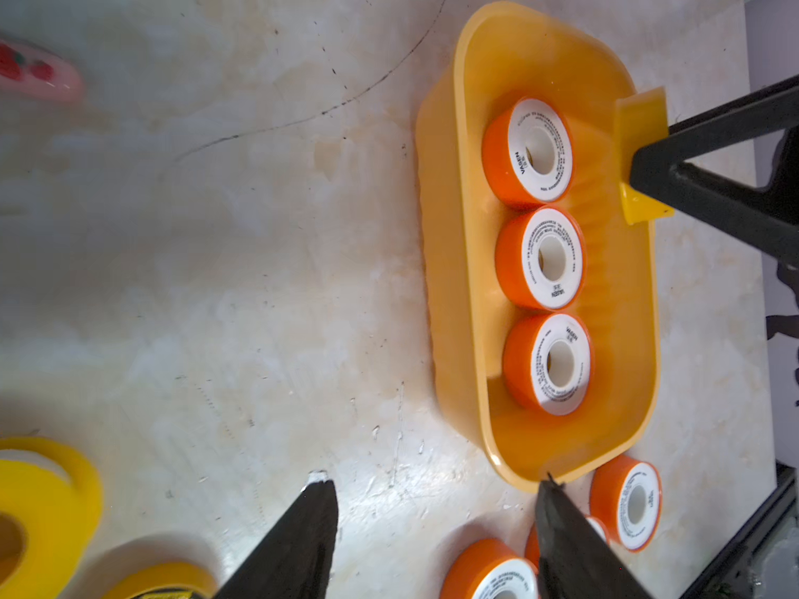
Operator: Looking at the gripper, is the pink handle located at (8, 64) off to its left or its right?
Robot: Left.
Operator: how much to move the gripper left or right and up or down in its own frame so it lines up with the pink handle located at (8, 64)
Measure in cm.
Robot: 15 centimetres to the left, then 10 centimetres up.
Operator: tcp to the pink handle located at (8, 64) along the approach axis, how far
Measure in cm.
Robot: About 9 centimetres.
